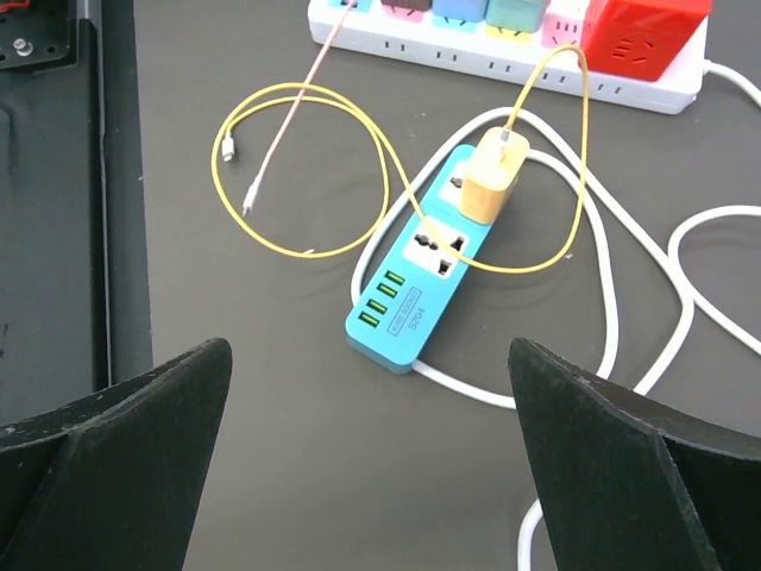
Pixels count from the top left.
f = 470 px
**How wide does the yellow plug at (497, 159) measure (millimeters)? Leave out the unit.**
29

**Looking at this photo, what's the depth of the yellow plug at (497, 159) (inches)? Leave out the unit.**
10.5

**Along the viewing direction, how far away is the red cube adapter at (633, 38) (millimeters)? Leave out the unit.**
305

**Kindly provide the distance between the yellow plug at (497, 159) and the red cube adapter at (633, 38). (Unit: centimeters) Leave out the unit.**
14.2

